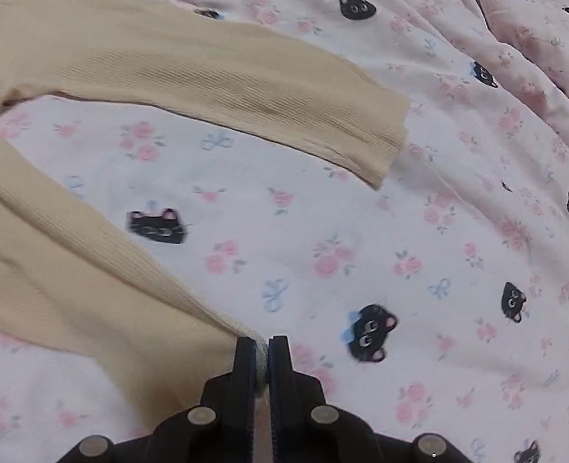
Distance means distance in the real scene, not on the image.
Quick check: how far is the spot at (251, 380) from the spot at (8, 272)? 14.2 cm
If I drew a straight line from the spot at (494, 119) to the pink cat-and-rose duvet near (383, 228), how long would it be? 18.3 cm
Could you estimate how far the pink cat-and-rose duvet near (383, 228) is from the camera? 22.0 cm
How far would I have to move to get from the spot at (496, 462) to the spot at (235, 447) in a straight line? 22.4 cm
camera to the spot at (496, 462) distance pls 17.0 cm
Which lies at a shorter distance from the camera: the spot at (494, 119) or the spot at (8, 272)? the spot at (8, 272)
ok so the spot at (527, 357) and the spot at (251, 380), which one is further away from the camera in this shot the spot at (527, 357)
